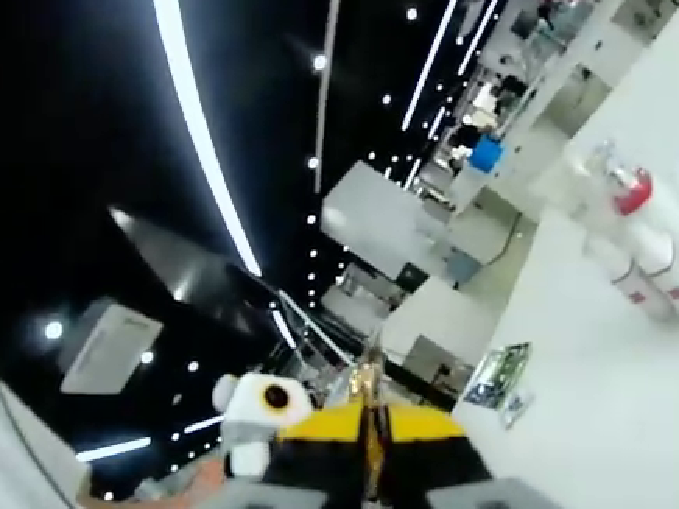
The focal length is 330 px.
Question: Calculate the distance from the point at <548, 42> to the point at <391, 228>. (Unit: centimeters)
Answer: Best guess: 400.2 cm.

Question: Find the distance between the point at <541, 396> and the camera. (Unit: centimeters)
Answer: The camera is 32.2 cm from the point at <541, 396>.

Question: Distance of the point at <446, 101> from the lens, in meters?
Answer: About 5.007 m.

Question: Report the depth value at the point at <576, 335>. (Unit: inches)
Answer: Looks like 12.8 in.

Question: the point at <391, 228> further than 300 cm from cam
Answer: Yes

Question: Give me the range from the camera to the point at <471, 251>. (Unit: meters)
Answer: The depth is 3.551 m.

